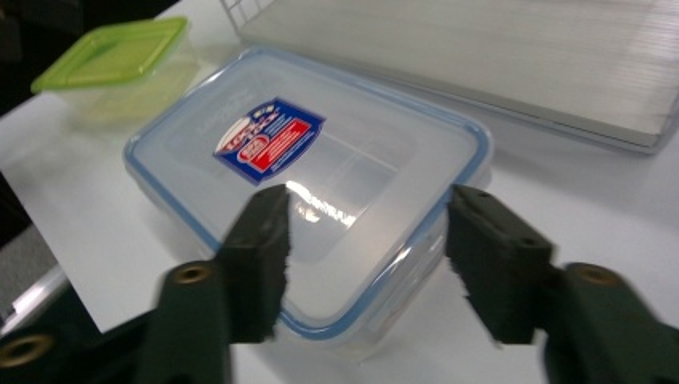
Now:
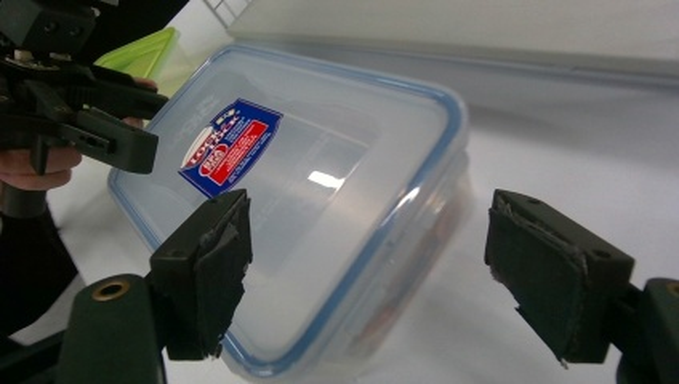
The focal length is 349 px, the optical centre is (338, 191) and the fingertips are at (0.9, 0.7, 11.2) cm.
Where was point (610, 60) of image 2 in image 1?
[586, 121]
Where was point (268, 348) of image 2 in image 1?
[315, 316]
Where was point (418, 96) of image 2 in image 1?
[451, 123]
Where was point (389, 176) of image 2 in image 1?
[423, 187]
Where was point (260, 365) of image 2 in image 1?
[309, 329]
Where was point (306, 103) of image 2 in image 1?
[346, 113]
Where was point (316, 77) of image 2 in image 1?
[354, 92]
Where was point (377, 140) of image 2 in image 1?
[412, 155]
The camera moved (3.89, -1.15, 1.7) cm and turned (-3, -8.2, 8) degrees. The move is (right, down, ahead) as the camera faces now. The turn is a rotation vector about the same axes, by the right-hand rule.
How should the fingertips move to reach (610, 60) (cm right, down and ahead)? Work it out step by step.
Match in image 1: (586, 121)
Lens distortion: small
Without the rotation = (586, 121) rotated by (3, 8.2, -8) degrees = (659, 49)
Shift in x = 659 − 610 = 49 px
Pixels from centre = 659 − 338 = 321 px
Depth = (focal length × move right − pixels from centre × move ahead) ÷ shift = (349 × 3.89 − 321 × 1.7) ÷ 49 = (1357.61 − 545.7) ÷ 49 = 811.91 ÷ 49 = 16.6 cm
Right of the camera ≈ 13.1 cm
Down from the camera ≈ -6.3 cm
Offset = (right, down, depth) − fingertips = (13.1, -6.3, 16.6) − (0.9, 0.7, 11.2) = (12.2, -7.0, 5.4) cm
Would closing now pinch that exact spot? no
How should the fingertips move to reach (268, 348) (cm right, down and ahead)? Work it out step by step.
Match in image 1: (315, 316)
Lens distortion: small
Without the rotation = (315, 316) rotated by (3, 8.2, -8) degrees = (381, 295)
Shift in x = 381 − 268 = 113 px
Pixels from centre = 381 − 338 = 43 px
Depth = (focal length × move right − pixels from centre × move ahead) ÷ shift = (349 × 3.89 − 43 × 1.7) ÷ 113 = (1357.61 − 73.1) ÷ 113 = 1284.51 ÷ 113 = 11.4 cm
Right of the camera = (x − centre x) × depth ÷ focal length = (268 − 338) × 11.4 ÷ 349 = -2.3 cm
Down from the camera = (y − centre y) × depth ÷ focal length = (348 − 191) × 11.4 ÷ 349 = 5.1 cm
Offset = (right, down, depth) − fingertips = (-2.3, 5.1, 11.4) − (0.9, 0.7, 11.2) = (-3.2, 4.4, 0.2) cm
Would closing now pinch that exact spot? no
